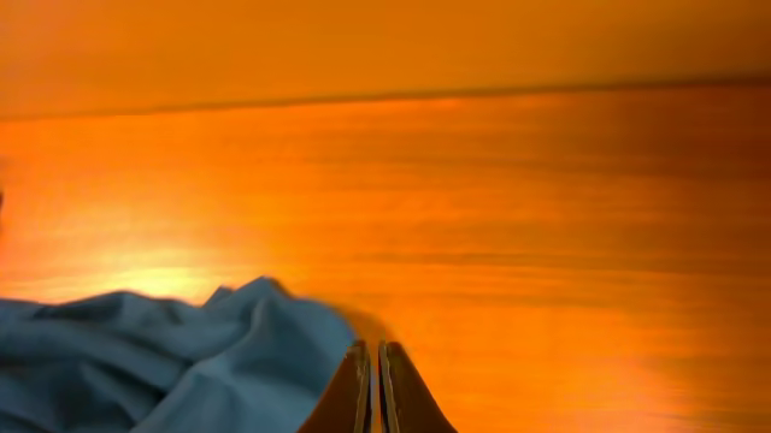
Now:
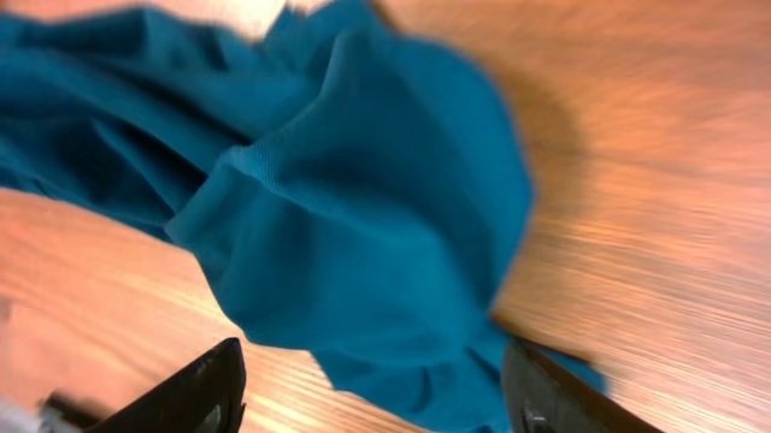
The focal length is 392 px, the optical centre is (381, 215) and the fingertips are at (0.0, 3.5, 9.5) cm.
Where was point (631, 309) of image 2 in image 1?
out of view
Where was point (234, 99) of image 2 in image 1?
[188, 339]
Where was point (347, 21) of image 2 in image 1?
[259, 292]
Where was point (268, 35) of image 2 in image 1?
[208, 302]
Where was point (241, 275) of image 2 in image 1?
out of view
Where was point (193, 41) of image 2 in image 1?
[160, 309]
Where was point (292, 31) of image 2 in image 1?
[226, 300]
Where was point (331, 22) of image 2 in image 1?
[250, 293]
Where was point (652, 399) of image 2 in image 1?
out of view
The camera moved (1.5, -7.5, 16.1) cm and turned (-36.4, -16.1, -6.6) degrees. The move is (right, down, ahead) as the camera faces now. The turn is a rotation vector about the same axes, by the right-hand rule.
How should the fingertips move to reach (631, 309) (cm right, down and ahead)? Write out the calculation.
In image 1: out of view, so can't triangulate
Depth ~ 24.7 cm
Right of the camera ~ 16.0 cm
Down from the camera ~ 6.0 cm
Offset = (right, down, depth) - fingertips = (16.0, 6.0, 24.7) - (0.0, 3.5, 9.5) = (16.0, 2.5, 15.2) cm
Would the fingertips close on that exact spot? no
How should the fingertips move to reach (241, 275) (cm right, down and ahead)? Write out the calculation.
In image 1: out of view, so can't triangulate
Depth ~ 22.2 cm
Right of the camera = (x - centre x) * depth / focal length = (241 - 381) * 22.2 / 392 = -7.9 cm
Down from the camera = (y - centre y) * depth / focal length = (275 - 215) * 22.2 / 392 = 3.4 cm
Offset = (right, down, depth) - fingertips = (-7.9, 3.4, 22.2) - (0.0, 3.5, 9.5) = (-7.9, -0.1, 12.7) cm
Would the fingertips close on that exact spot? no
